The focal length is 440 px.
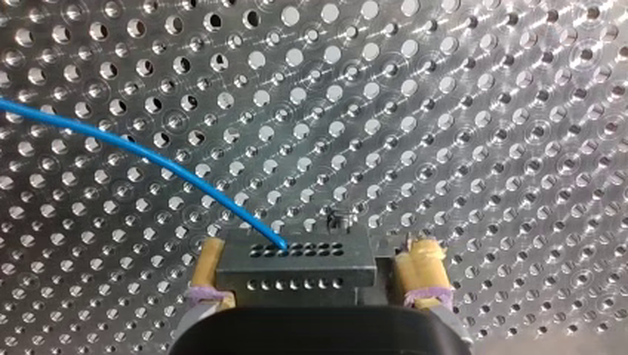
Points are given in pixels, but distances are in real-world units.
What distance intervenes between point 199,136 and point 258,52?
0.060 meters

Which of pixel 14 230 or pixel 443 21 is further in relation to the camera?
pixel 14 230

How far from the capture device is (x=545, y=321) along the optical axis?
0.303 m

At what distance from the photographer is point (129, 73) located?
24.1 centimetres

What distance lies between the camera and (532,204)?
26.8 cm

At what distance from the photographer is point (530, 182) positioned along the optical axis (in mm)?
262

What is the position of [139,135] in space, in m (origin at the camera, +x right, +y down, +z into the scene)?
(-0.100, -0.031, 0.254)

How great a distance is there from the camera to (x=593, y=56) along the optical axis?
23.6 cm

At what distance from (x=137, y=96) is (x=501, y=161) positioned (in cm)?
20.8

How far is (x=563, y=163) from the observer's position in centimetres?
25.8

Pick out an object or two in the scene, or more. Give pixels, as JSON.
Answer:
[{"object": "black connector", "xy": [296, 262]}, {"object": "blue cable", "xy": [150, 153]}]

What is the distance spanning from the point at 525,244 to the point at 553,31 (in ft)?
0.412

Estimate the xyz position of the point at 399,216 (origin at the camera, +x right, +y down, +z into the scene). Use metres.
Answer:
(0.051, 0.016, 0.273)

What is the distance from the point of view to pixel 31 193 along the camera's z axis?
0.270 metres

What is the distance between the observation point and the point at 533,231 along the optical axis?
275mm

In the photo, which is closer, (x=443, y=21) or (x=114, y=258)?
(x=443, y=21)

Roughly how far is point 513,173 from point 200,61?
0.187m
